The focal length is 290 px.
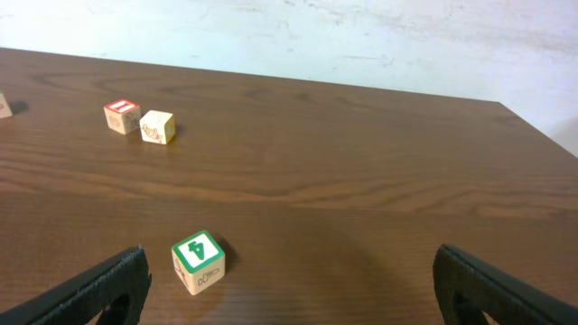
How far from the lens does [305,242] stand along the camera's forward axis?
0.28 meters

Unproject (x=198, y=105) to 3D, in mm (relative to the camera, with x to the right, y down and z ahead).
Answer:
(-136, -86, 451)

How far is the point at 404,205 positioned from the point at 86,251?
0.32m

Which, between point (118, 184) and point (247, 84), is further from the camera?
point (247, 84)

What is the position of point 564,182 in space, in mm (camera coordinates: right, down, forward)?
(405, 32, 423)

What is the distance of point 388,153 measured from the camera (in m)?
0.42

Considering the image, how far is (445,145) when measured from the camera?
45.7 cm

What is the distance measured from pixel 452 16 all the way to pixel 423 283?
0.52m

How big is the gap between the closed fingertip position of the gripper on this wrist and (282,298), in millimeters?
154

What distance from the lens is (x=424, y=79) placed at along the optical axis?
24.31 inches

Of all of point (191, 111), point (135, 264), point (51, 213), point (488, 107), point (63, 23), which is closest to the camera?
point (135, 264)

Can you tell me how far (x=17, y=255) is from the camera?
0.23 meters

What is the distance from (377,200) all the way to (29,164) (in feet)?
1.24

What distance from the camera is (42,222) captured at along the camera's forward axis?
25.3 cm

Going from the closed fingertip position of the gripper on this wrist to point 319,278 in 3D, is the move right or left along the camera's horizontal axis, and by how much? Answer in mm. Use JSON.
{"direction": "right", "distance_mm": 28}

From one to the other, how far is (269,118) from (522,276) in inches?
13.84

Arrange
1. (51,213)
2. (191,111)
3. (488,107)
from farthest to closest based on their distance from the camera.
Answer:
1. (488,107)
2. (191,111)
3. (51,213)

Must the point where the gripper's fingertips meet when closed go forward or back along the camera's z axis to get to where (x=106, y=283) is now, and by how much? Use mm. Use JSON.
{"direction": "back", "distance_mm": 18}

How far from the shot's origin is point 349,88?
1.922 ft

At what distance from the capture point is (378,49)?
578mm

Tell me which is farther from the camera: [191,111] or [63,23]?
[63,23]

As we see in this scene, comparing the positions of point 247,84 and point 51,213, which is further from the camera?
point 247,84

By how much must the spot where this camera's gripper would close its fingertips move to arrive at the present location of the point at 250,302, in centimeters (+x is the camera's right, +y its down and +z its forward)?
(-2.7, 7.4, 12.9)

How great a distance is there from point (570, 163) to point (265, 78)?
53.4 centimetres

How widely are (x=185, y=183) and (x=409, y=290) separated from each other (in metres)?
0.24

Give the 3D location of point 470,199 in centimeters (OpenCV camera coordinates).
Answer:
(22.7, 4.8, 36.0)

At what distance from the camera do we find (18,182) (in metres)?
0.28
